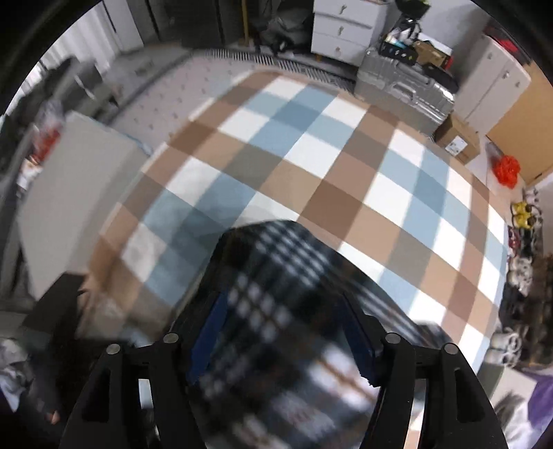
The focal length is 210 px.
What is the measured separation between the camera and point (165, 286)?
9.88 inches

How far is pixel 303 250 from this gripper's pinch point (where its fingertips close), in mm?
138

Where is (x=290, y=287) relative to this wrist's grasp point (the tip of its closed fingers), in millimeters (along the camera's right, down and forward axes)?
(8, 19, 114)

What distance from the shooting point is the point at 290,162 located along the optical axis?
0.305 m

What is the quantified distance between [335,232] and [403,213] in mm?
122

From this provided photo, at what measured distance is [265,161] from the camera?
30.3 cm

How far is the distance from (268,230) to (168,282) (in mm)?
150

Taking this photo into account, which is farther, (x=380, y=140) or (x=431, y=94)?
(x=431, y=94)

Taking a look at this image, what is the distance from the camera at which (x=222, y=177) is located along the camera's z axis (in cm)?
29.6

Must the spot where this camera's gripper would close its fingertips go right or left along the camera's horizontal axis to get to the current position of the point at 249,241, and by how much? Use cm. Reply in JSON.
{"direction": "left", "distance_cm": 4.1}

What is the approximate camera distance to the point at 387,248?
0.912 ft

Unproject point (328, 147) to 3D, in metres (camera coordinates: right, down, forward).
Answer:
(0.073, -0.146, 0.315)

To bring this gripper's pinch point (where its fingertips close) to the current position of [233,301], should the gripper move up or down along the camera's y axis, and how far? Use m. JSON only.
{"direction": "down", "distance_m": 0.036}

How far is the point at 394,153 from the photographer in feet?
1.054

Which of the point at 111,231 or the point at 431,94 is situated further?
the point at 431,94

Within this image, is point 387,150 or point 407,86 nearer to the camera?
point 387,150

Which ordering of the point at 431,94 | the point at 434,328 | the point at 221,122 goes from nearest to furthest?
the point at 434,328 → the point at 221,122 → the point at 431,94

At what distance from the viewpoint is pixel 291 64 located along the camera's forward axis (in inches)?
37.80

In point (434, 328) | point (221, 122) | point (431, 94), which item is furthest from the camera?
point (431, 94)

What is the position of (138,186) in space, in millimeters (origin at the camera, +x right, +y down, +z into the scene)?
(-234, -86, 286)

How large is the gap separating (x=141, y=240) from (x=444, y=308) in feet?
1.559

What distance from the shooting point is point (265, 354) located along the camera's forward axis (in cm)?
21.9

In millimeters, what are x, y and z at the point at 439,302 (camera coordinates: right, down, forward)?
(245, 98, 260)

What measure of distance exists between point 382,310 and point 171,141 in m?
0.418

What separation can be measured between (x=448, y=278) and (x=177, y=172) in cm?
46.8

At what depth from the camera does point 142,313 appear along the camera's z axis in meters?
0.239

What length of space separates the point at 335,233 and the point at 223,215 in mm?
151
